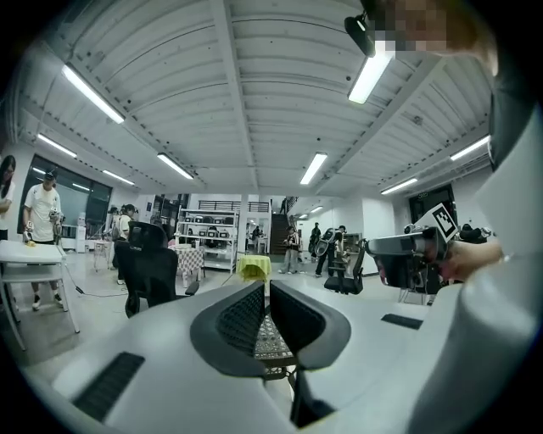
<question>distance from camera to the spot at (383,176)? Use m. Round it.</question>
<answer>around 2.9 m</answer>
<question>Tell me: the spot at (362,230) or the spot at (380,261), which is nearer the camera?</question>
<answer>the spot at (380,261)</answer>
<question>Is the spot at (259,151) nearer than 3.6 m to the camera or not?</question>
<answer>yes</answer>
